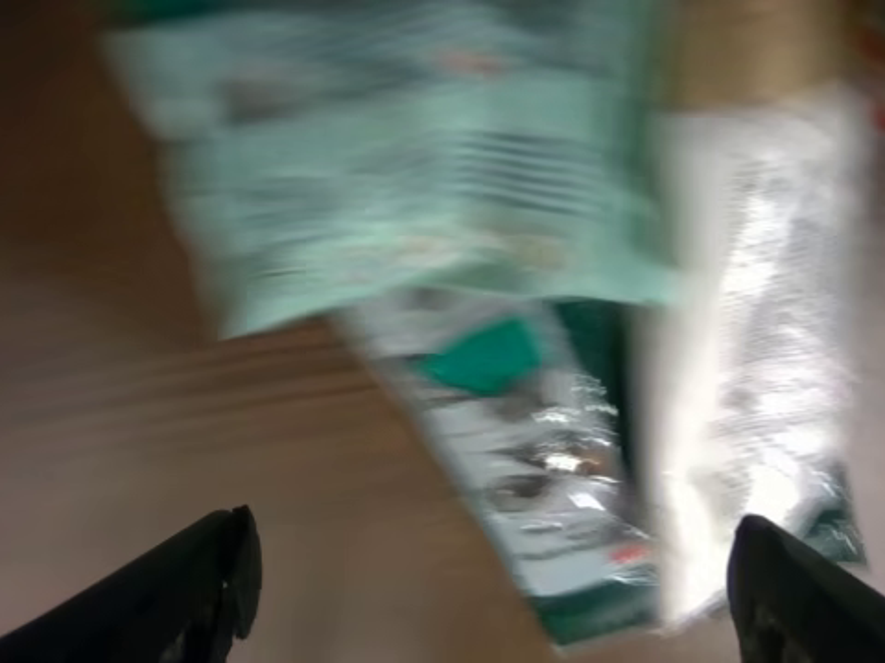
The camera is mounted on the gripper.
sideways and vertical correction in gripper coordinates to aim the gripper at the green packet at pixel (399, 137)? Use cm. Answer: 1.9 left, then 5.4 up
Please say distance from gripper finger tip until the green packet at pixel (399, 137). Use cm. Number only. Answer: 9.6
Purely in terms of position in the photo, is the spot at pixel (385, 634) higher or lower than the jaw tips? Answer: lower
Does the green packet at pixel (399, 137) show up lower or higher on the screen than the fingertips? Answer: higher
